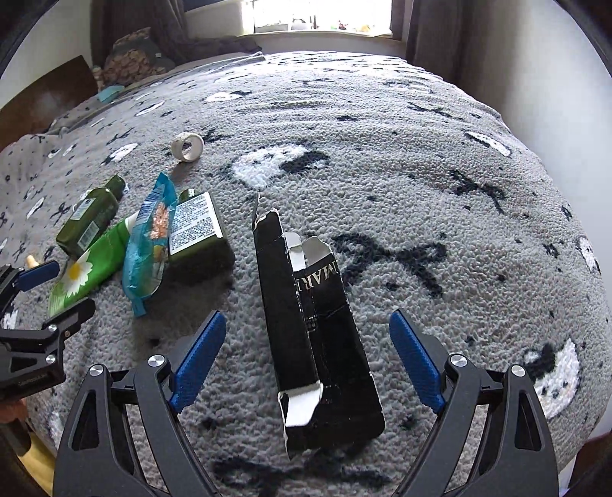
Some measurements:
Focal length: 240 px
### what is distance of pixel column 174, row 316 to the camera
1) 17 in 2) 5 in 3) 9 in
2) 5 in

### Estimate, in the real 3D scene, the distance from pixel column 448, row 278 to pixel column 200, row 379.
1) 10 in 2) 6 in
2) 6 in

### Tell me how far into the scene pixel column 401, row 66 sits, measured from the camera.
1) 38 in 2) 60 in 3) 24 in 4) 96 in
3) 24 in

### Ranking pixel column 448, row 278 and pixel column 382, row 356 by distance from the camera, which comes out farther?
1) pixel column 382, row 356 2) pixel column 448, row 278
2) pixel column 448, row 278

